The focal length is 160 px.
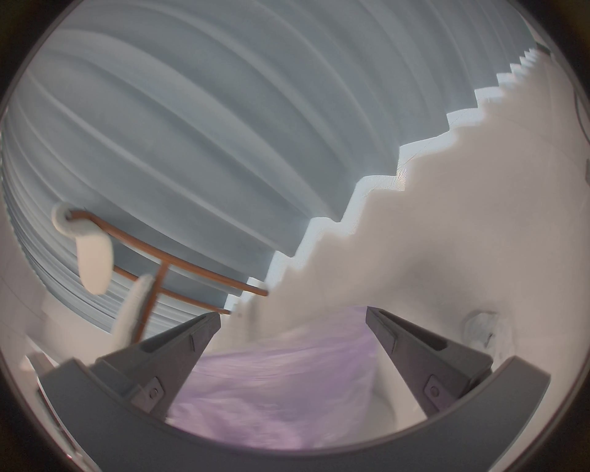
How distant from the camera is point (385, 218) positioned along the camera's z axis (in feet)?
1.333

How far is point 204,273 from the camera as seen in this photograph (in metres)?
0.492

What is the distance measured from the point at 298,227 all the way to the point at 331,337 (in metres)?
0.355

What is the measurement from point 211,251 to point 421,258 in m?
0.599

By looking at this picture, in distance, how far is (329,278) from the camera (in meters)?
0.455

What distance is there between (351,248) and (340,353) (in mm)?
278

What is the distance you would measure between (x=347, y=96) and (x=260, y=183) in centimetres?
32.0

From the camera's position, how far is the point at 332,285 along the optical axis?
434mm

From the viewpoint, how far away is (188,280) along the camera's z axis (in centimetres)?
64.5

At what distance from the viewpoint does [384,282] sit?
12.88 inches

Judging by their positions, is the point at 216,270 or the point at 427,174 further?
the point at 216,270

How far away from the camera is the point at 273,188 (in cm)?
47.7

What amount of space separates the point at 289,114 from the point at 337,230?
0.371 m

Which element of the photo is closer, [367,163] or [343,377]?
[343,377]

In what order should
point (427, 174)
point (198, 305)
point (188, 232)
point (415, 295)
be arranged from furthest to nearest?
1. point (198, 305)
2. point (188, 232)
3. point (427, 174)
4. point (415, 295)

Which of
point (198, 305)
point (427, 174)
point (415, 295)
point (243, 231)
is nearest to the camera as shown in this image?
point (415, 295)

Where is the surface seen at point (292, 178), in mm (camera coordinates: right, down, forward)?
(-5, -145, 387)

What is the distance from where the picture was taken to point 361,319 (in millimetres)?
323

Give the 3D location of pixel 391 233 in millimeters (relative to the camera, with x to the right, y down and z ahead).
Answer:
(247, -10, 373)

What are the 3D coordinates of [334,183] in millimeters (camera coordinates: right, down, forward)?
(113, -151, 437)

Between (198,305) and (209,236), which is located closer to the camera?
(209,236)

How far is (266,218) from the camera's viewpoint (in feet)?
1.568

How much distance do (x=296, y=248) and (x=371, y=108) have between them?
46.8 cm
